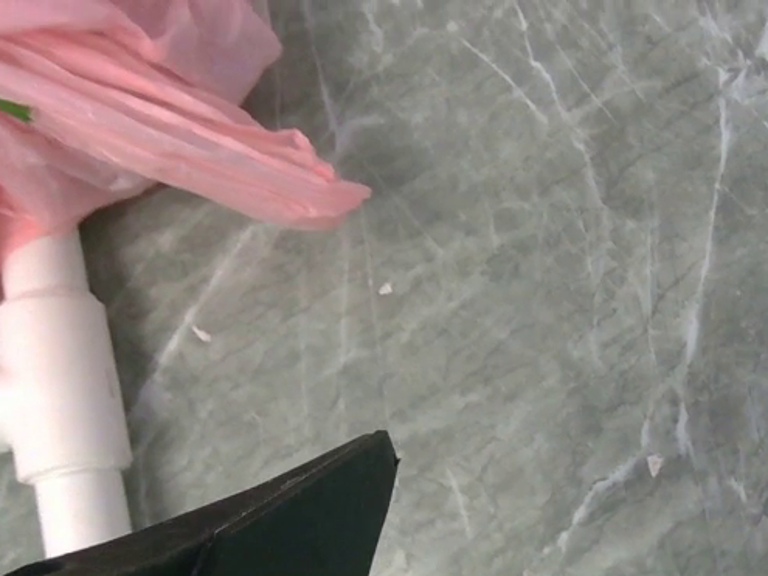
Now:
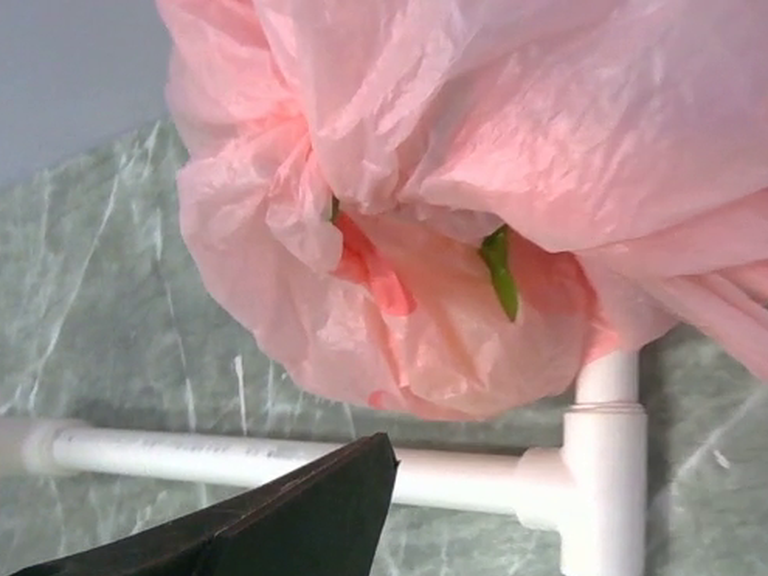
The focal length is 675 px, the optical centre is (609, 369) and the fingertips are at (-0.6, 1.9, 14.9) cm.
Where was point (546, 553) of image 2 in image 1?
[22, 491]
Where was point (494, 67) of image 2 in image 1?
out of view
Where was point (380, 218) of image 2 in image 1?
out of view
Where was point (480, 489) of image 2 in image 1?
out of view
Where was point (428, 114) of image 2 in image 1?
out of view
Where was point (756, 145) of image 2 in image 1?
out of view
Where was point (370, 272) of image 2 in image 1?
out of view
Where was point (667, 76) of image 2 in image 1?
out of view
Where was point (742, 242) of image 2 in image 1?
[24, 6]
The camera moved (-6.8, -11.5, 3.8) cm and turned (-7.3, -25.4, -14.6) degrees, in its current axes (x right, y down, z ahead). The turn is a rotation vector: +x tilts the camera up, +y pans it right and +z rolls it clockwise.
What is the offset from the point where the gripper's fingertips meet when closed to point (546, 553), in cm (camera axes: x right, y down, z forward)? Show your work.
Match in image 1: (22, 491)
Lens distortion: small
Corrected for the turn = (22, 491) rotated by (7.3, 25.4, 14.6) degrees = (420, 301)
Parallax in y = 301 - 553 = -252 px
Pixels from centre = 301 - 369 = -68 px
Depth = (focal length * move down - pixels from centre * move ahead) / parallax = (675 * (-11.5) - (-68) * 3.8) / (-252) = (-7762.5 - (-258.4)) / (-252) = -7504.1 / (-252) = 29.8 cm
Right of the camera = (x - centre x) * depth / focal length = (546 - 609) * 29.8 / 675 = -2.8 cm
Down from the camera = (y - centre y) * depth / focal length = (553 - 369) * 29.8 / 675 = 8.1 cm
From the fingertips = (right, down, depth) - fingertips = (-2.8, 8.1, 29.8) - (-0.6, 1.9, 14.9) = (-2.2, 6.2, 14.9) cm
Is that point where the fingertips would close? no
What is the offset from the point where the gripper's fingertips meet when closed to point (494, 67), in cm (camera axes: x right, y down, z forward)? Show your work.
Match in image 1: out of view, so can't triangulate
Estimated depth ≈ 15.1 cm
Right of the camera = (x - centre x) * depth / focal length = (494 - 609) * 15.1 / 675 = -2.6 cm
Down from the camera = (y - centre y) * depth / focal length = (67 - 369) * 15.1 / 675 = -6.8 cm
From the fingertips = (right, down, depth) - fingertips = (-2.6, -6.8, 15.1) - (-0.6, 1.9, 14.9) = (-2.0, -8.7, 0.2) cm
Is that point where the fingertips would close? no
